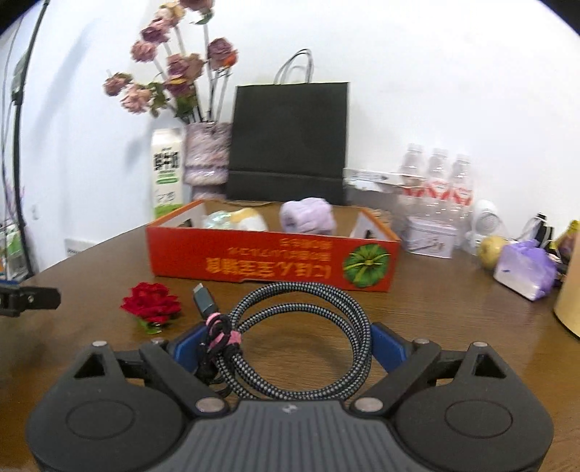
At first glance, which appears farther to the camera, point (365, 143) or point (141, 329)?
point (365, 143)

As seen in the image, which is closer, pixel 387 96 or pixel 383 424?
pixel 383 424

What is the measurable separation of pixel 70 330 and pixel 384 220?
0.545 meters

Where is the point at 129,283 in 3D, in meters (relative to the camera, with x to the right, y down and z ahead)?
(-0.216, 0.029, 0.315)

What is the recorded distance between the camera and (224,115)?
2.025 feet

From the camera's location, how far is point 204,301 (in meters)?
0.143

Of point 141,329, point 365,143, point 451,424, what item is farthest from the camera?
point 365,143

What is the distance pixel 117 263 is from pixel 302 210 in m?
0.303

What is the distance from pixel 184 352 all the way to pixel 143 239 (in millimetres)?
476

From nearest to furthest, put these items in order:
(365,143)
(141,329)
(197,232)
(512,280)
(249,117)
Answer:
(141,329), (197,232), (512,280), (249,117), (365,143)

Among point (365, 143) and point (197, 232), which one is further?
point (365, 143)

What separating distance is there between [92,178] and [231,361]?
3.485 feet

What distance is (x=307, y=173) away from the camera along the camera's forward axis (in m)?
0.517

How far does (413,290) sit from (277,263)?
191mm

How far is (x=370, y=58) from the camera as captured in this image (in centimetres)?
48.6

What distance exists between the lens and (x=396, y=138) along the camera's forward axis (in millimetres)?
546

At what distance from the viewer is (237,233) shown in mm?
307

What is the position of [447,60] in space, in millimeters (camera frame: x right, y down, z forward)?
(381, -490, 433)

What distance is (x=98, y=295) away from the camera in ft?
0.913

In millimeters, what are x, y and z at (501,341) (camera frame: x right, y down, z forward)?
(242, 90, 229)

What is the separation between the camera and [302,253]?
0.316m

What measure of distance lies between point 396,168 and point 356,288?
385mm

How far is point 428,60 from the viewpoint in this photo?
1.471 feet
